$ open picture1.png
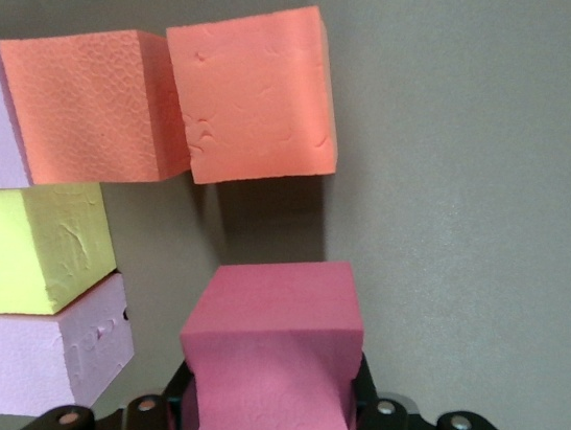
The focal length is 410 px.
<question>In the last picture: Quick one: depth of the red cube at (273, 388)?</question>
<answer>13.0 cm</answer>
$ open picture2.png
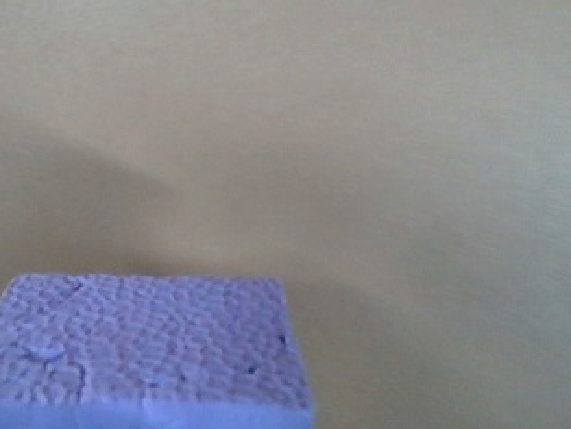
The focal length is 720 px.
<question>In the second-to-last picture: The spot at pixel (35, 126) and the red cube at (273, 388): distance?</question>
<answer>14.4 cm</answer>
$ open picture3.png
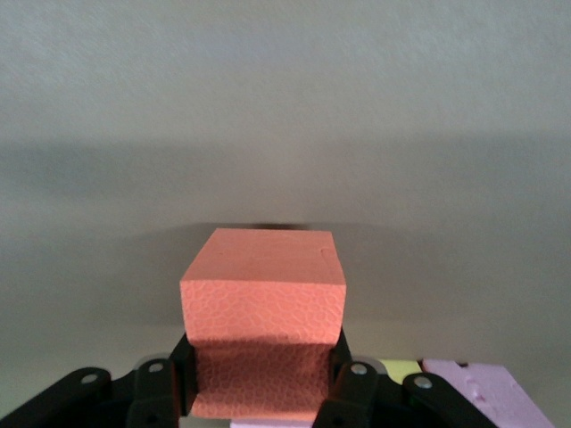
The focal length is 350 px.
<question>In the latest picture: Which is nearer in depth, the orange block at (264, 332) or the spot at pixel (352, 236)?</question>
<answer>the orange block at (264, 332)</answer>
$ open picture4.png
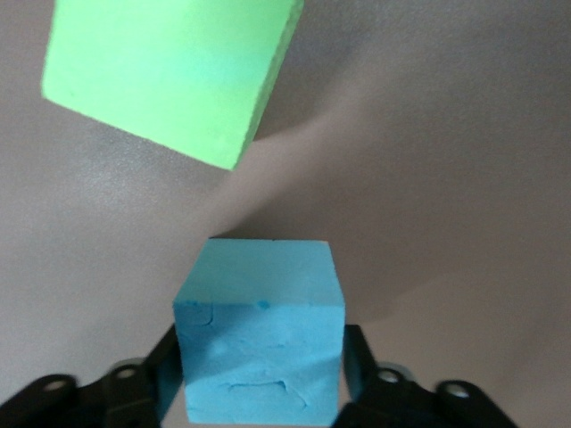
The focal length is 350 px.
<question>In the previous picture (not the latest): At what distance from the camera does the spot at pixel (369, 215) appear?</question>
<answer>20.4 cm</answer>
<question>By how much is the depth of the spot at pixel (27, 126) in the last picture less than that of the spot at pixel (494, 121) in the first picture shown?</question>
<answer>4.2 cm</answer>
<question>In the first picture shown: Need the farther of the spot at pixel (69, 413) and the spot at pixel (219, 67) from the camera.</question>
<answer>the spot at pixel (219, 67)</answer>
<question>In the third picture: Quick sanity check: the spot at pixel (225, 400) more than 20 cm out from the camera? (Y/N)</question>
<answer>N</answer>
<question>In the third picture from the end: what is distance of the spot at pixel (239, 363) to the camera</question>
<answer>12.2 cm</answer>
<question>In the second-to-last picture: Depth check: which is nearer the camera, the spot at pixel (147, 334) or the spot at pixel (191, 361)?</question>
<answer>the spot at pixel (191, 361)</answer>
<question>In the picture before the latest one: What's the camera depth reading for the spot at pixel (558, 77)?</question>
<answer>18.0 cm</answer>
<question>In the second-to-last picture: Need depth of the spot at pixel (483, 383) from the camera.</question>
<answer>22.5 cm</answer>
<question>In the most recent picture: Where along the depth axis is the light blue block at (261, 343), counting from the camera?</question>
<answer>12.4 cm</answer>
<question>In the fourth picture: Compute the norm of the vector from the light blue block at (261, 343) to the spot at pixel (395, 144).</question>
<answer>10.4 cm</answer>
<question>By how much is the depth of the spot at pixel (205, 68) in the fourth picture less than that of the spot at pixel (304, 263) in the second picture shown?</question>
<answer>13.5 cm</answer>
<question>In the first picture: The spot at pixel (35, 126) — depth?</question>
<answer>17.4 cm</answer>
